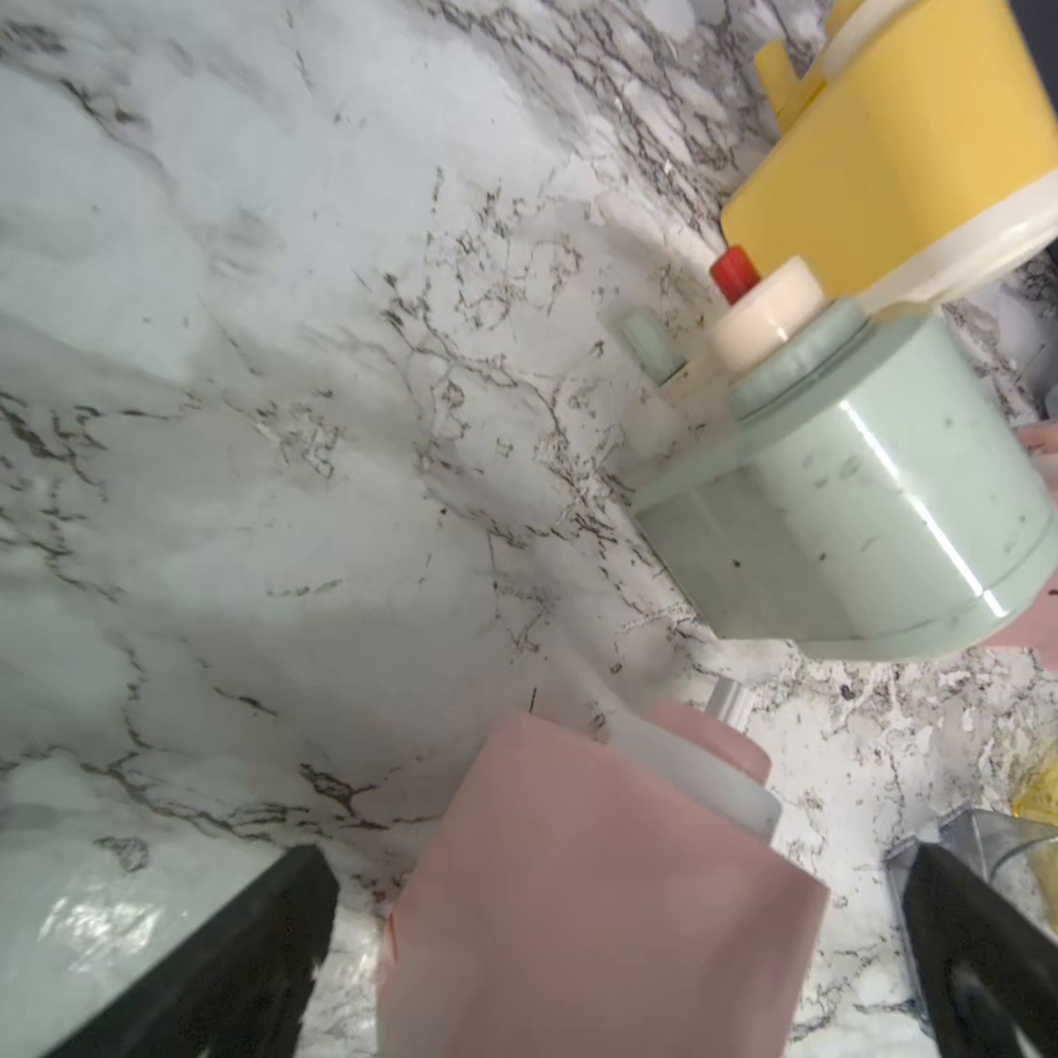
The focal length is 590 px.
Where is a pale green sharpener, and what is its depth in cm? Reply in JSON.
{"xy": [860, 531], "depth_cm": 11.0}
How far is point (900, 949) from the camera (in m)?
0.196
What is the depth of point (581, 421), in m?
0.170
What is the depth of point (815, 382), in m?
0.112
